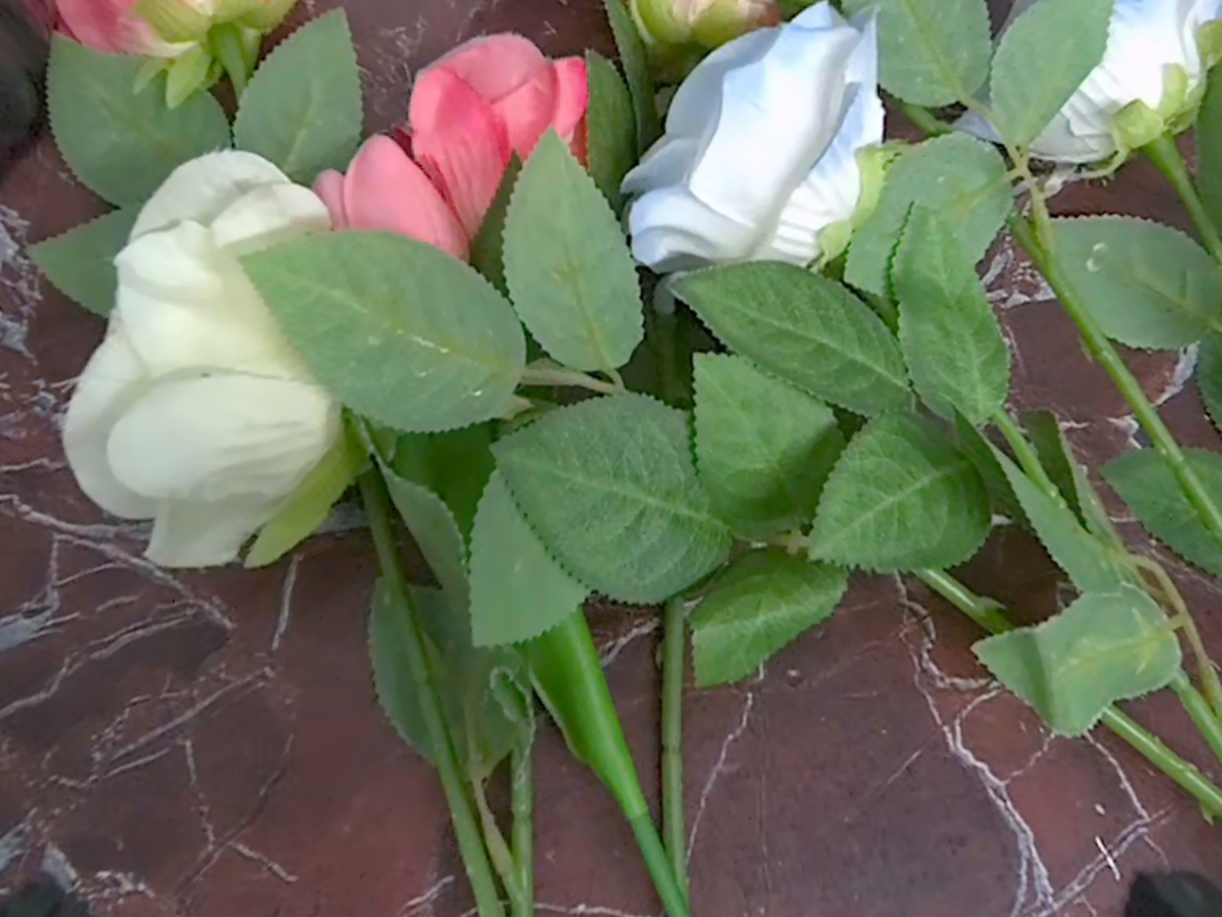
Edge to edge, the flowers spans 6 cm.
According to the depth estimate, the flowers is 25 cm from the camera.
